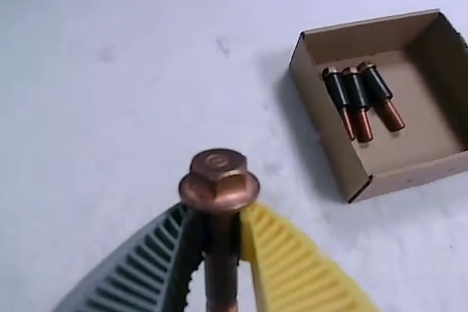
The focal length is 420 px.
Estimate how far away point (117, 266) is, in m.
0.10
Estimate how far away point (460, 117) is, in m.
0.42
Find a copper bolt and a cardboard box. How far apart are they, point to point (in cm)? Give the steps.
Copper bolt: pixel (218, 187), depth ≈ 11.4 cm
Cardboard box: pixel (460, 128), depth ≈ 41.0 cm
Difference across the image ≈ 21.8 cm
Depth difference = 41.0 − 11.4 = 29.6 cm
Distance = √(difference across the image² + depth difference²) = √(21.8² + 29.6²) = 36.8 cm
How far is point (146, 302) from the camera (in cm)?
8.8
